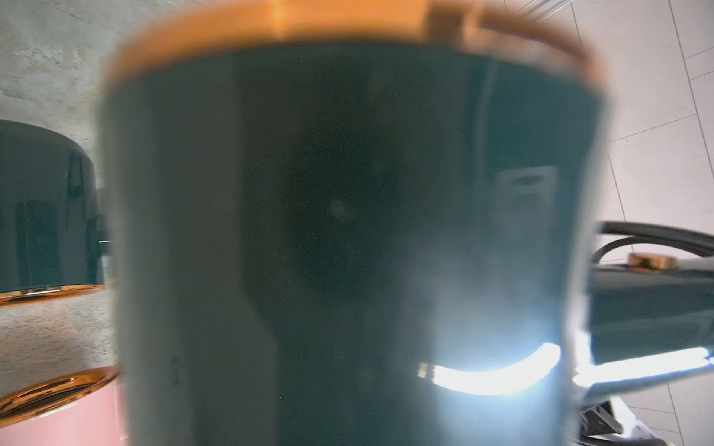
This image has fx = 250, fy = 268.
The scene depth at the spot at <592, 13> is 58 cm.
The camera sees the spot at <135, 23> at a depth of 29 cm.
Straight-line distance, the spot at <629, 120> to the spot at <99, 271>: 95 cm.
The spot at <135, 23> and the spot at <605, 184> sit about 91 cm from each other.
